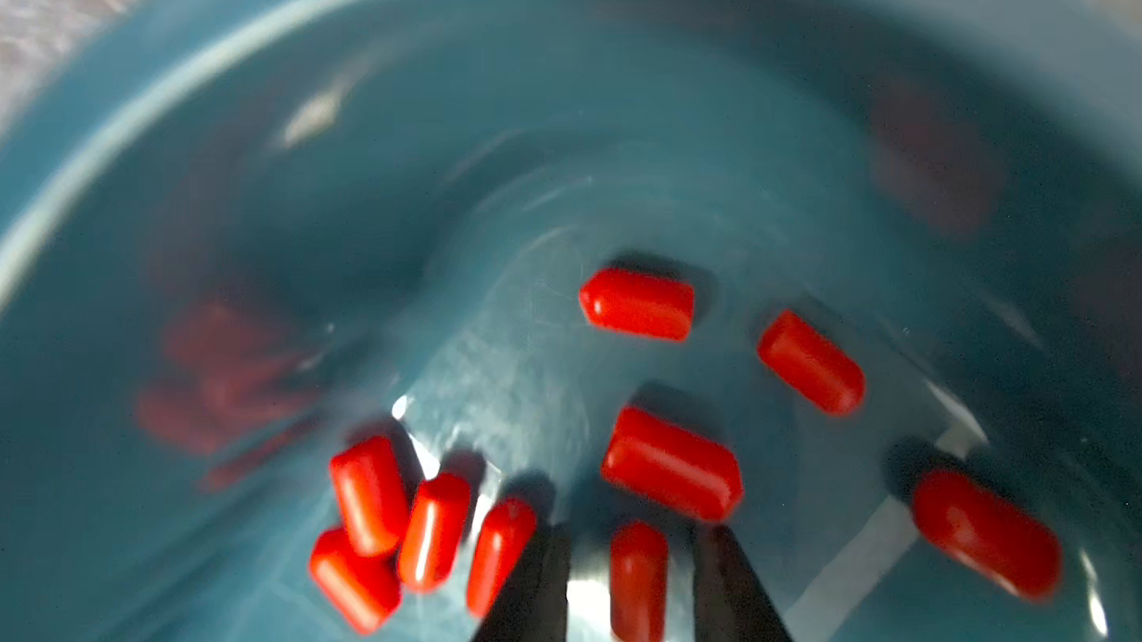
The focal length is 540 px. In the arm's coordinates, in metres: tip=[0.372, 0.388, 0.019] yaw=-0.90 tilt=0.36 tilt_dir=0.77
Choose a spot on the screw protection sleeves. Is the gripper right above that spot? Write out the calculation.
Screw protection sleeves: pixel (674, 463)
Where the gripper would land: (626, 565)
Gap right in the picture ≈ 0.009 m
Gap up in the picture ≈ 0.019 m
Picture right, in the arm's axes = (cos(yaw), sin(yaw)) = (cos(-0.90), sin(-0.90)) = (0.622, -0.783)
Picture up, in the arm's axes = (-sin(yaw), cos(yaw)) = (0.783, 0.622)
Move = gap right * picture right + gap up * picture up = 0.009 * (0.622, -0.783) + 0.019 * (0.783, 0.622) = (0.020, 0.005) m
Goal = tip + move = (0.372, 0.388) + (0.020, 0.005) = (0.392, 0.393) m
Length of the move = sqrt(0.020^2 + 0.005^2) = 0.021 m
Lined up (within 0.02 m)? 0.021 >= 0.02, so no
